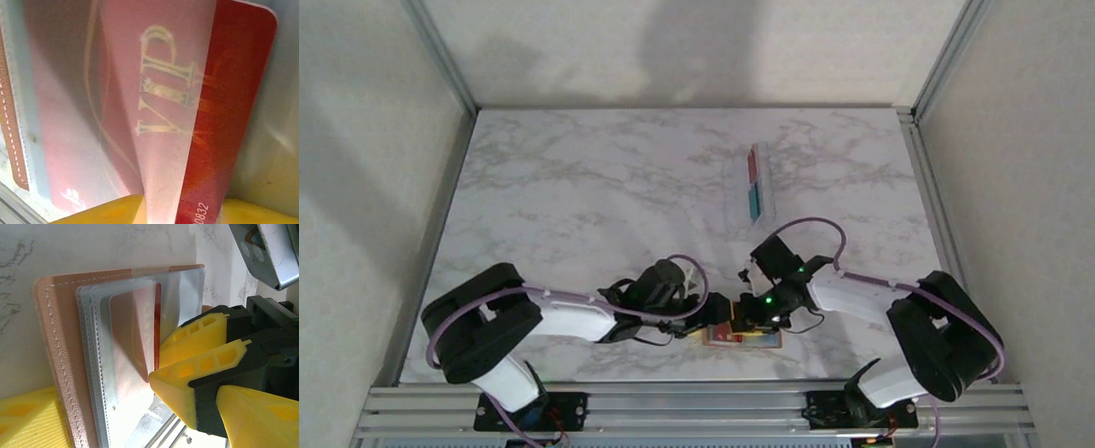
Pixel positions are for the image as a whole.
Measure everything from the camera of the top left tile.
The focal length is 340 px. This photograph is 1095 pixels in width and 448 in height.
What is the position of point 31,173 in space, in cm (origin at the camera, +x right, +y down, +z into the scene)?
(-4.0, 2.1, 12.1)

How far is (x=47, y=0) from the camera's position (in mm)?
76

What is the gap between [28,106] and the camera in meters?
0.103

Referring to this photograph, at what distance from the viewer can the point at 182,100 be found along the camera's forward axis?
71mm

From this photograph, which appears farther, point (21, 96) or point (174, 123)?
point (21, 96)

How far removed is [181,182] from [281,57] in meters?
0.040

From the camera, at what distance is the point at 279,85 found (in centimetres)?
6.4

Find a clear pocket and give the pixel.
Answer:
(53, 47)

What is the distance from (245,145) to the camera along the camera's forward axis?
7.4cm

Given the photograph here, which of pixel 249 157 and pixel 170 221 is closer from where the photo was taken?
pixel 249 157

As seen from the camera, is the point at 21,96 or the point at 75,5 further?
the point at 21,96

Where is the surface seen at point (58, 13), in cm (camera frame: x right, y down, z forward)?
(-2.1, -2.2, 7.6)

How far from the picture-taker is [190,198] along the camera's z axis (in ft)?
0.283

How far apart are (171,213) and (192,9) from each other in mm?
57

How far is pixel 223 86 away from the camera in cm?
6.5

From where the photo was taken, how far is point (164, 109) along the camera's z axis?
0.074 metres

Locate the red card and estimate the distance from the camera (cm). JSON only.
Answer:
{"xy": [237, 81], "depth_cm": 6.3}

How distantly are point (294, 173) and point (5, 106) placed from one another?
85mm
